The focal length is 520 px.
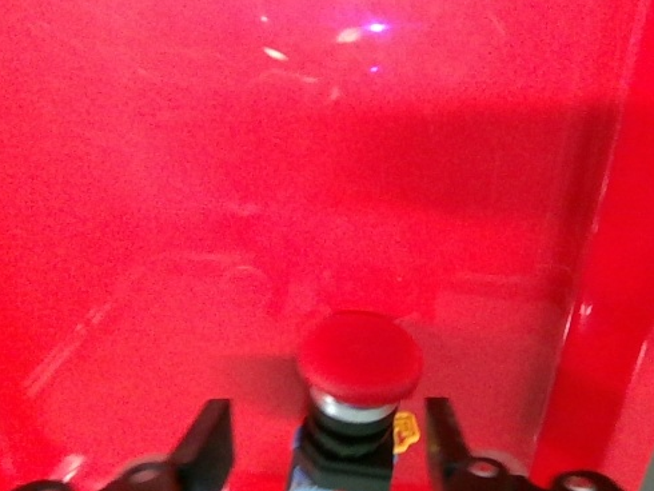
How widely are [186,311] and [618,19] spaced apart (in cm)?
15.9

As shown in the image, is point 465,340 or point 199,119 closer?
point 199,119

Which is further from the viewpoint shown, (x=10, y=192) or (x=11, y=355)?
(x=11, y=355)

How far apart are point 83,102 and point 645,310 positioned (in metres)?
0.172

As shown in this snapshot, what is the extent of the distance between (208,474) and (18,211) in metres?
0.106

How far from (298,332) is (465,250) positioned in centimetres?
6.5

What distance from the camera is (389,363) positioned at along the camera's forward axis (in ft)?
0.523

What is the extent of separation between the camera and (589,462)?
0.538 ft

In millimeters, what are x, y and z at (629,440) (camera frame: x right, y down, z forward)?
(94, 61, 153)

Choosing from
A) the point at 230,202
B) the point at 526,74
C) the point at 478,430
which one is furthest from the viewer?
the point at 478,430

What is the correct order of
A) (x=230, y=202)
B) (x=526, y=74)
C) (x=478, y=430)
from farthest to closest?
(x=478, y=430) → (x=230, y=202) → (x=526, y=74)

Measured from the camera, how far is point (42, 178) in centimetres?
16.8

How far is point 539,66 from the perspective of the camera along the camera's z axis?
0.447 ft

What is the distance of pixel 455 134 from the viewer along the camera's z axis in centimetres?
14.7

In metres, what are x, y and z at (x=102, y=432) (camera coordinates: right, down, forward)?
(-0.091, 0.076, 0.215)

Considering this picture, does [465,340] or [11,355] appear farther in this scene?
[11,355]

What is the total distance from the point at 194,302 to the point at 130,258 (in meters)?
0.026

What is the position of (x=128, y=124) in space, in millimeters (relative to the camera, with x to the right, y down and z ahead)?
(-58, -36, 157)

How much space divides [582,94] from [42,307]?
0.191m

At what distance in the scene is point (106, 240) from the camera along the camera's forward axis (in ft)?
0.575

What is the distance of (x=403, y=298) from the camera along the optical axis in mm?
172

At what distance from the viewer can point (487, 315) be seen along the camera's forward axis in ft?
0.561

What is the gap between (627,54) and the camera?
5.19 inches
